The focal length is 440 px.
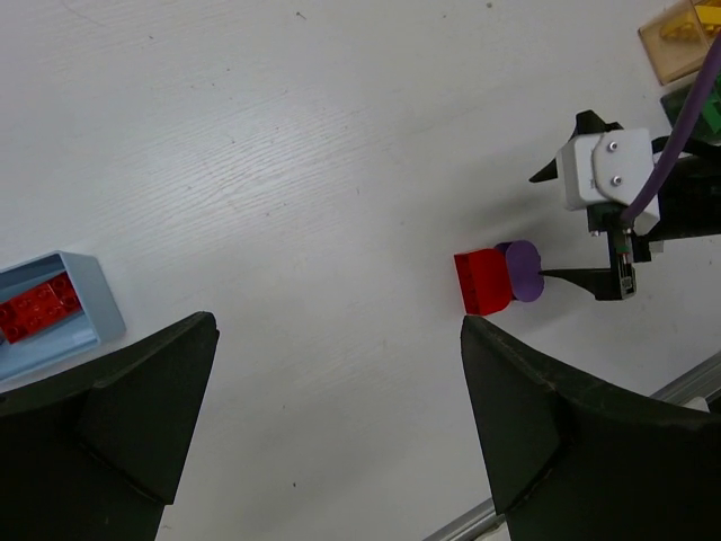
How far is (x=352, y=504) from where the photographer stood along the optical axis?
43.5 centimetres

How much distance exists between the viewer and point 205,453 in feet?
1.323

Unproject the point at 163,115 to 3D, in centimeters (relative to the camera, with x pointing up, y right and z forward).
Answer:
(14.3, -16.9, 39.5)

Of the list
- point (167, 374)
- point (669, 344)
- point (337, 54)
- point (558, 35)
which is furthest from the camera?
point (669, 344)

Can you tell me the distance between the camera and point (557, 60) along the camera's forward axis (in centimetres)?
49.0

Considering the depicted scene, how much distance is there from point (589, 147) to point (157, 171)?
34.2 centimetres

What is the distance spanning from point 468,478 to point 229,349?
28.3 centimetres

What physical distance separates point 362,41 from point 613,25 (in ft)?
1.006

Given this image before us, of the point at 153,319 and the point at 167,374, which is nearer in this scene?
the point at 167,374

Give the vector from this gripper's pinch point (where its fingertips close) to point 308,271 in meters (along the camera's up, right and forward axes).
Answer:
(0.020, -0.037, 0.276)

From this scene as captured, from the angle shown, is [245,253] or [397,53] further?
[397,53]

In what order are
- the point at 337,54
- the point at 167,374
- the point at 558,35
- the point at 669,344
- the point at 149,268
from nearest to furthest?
the point at 167,374 → the point at 149,268 → the point at 337,54 → the point at 558,35 → the point at 669,344

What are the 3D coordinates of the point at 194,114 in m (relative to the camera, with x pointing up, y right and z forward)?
(0.146, -0.144, 0.401)

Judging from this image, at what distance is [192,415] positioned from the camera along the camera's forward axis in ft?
0.430

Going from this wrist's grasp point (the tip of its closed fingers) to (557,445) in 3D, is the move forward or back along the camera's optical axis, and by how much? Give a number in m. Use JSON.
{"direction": "back", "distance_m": 0.071}

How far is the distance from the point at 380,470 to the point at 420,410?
0.235 feet

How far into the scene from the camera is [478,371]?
5.07 inches

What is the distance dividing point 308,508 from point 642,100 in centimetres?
58.6

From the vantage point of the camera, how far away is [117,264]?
38.6 cm

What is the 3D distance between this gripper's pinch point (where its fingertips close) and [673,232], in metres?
0.278

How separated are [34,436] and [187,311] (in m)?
0.348

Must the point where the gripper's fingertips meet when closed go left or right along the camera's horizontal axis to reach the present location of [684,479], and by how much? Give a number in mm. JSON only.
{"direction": "right", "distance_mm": 45}

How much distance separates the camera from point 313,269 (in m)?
0.426

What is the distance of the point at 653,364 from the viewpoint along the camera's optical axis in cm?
52.0

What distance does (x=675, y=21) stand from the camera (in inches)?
19.27

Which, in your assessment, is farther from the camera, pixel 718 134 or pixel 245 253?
pixel 718 134

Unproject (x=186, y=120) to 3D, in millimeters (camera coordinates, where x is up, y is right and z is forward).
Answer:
(140, -150, 399)
